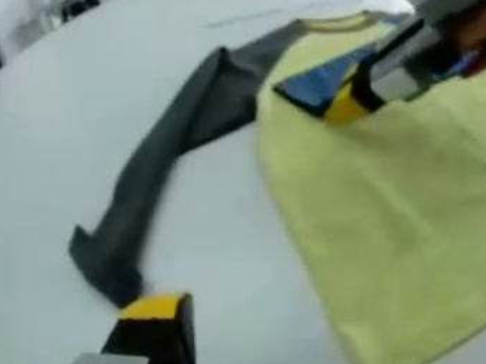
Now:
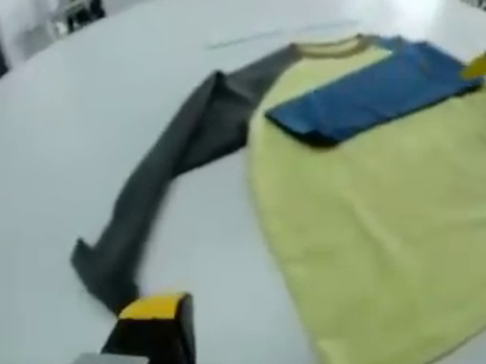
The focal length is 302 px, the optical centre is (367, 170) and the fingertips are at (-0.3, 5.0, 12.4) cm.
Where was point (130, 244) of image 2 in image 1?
[132, 229]
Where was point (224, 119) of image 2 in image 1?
[230, 94]
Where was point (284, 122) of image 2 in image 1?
[292, 95]
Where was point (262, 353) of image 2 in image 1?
[280, 338]
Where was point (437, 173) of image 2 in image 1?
[452, 147]
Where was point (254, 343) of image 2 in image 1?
[270, 328]
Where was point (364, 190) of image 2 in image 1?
[380, 163]
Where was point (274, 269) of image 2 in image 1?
[289, 246]
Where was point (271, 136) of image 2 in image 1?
[280, 109]
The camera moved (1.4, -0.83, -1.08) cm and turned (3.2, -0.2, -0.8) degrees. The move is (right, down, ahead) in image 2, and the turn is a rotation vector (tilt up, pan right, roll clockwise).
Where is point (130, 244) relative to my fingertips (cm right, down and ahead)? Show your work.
Same point in image 1: (132, 229)
Lens distortion: too large to triangulate
Depth by eye ≈ 17.9 cm
Right of the camera ≈ -18.8 cm
Down from the camera ≈ 5.9 cm
From the fingertips = (right, down, depth) − fingertips = (-18.8, 5.9, 17.9) − (-0.3, 5.0, 12.4) = (-18.5, 0.9, 5.5) cm
Is that point where the fingertips would close? no
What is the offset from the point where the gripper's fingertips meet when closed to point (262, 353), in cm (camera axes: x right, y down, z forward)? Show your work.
Same point in image 1: (280, 338)
Lens distortion: too large to triangulate
Depth by eye ≈ 15.4 cm
Right of the camera ≈ -6.5 cm
Down from the camera ≈ 11.3 cm
From the fingertips = (right, down, depth) − fingertips = (-6.5, 11.3, 15.4) − (-0.3, 5.0, 12.4) = (-6.2, 6.3, 3.0) cm
Is that point where the fingertips would close? no
